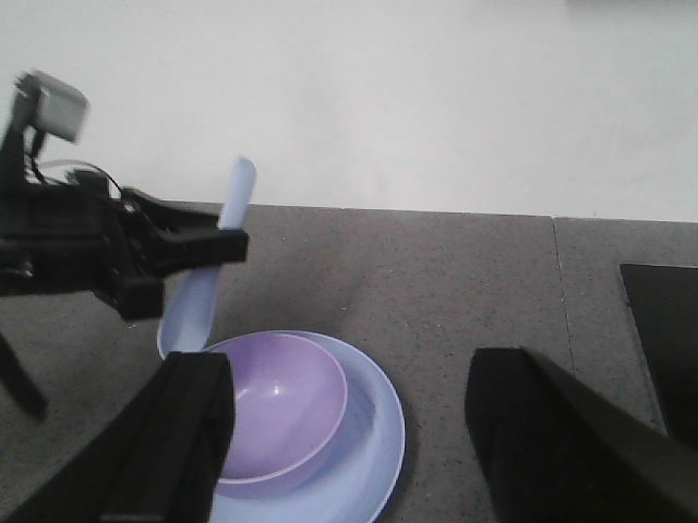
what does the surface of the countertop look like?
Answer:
it's a dark grey-brown with a fine speckled texture.
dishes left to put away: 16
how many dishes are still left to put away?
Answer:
16 dishes
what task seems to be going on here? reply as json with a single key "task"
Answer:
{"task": "moving a light blue spoon with a robot gripper near a bowl and plate"}
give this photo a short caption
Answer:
robot gripper at work on a countertop
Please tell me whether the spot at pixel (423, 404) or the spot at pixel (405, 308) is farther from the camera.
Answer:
The spot at pixel (405, 308)
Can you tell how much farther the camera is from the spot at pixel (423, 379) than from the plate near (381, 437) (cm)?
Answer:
Approximately 6.8 centimetres
